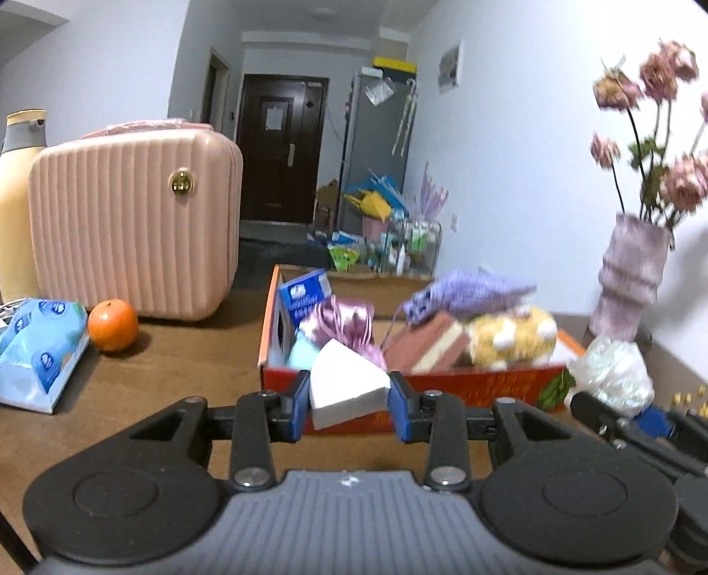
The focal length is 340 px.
What is the distance between the camera and the spot at (286, 350)? Roughly is fine. Write numbers in words.
Answer:
three hundred forty-four millimetres
What is the distance between the camera and the spot at (512, 258)? Roughly is fine. Write numbers in words.
Answer:
one thousand two hundred seventy-one millimetres
What is the distance between the camera and the spot at (251, 89)? Roughly is fine. Write numbers in words.
Answer:
three thousand eight hundred eighty millimetres
What is the distance between the camera and the spot at (248, 59)? Roughly is fine. Write numbers in words.
Answer:
three thousand six hundred sixty-two millimetres
What is the distance between the camera and the spot at (606, 419)? Roughly is fine. Write numbers in words.
Answer:
one hundred thirty-seven millimetres
